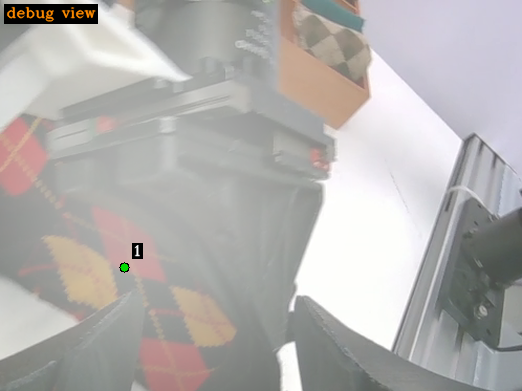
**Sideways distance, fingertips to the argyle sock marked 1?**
55 mm left

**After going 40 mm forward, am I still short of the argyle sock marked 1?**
Yes

